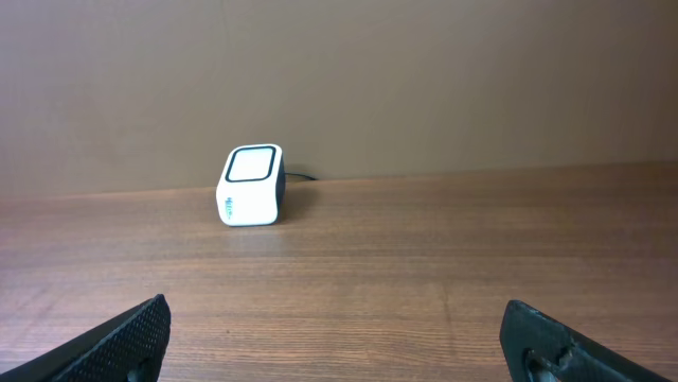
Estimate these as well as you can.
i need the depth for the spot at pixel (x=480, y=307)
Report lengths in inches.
~13.1 in
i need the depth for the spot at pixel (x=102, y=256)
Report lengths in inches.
~18.9 in
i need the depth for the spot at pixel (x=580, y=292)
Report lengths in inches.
~13.2 in
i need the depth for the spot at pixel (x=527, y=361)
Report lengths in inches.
~3.3 in
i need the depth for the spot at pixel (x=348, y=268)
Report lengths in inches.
~15.9 in
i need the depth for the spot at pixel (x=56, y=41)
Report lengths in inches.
~22.5 in
